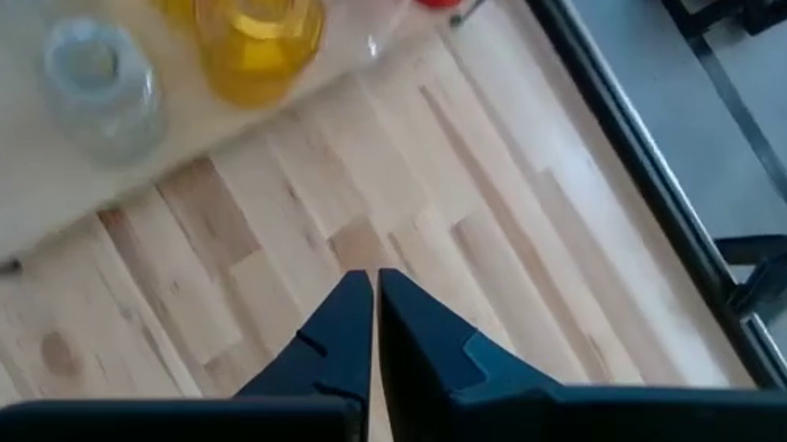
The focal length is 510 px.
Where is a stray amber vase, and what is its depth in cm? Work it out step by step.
Location: (261, 8)
Edge pixels: (196, 28), (322, 28)
Size in the image = 322 - 196 = 126 px
Real size ~ 6.6 cm
Depth = focal length * real size / size in the image = 510 * 6.6 / 126 = 26.7 cm
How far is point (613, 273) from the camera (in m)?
0.445
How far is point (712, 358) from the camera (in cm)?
45.5
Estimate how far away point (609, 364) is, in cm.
43.0
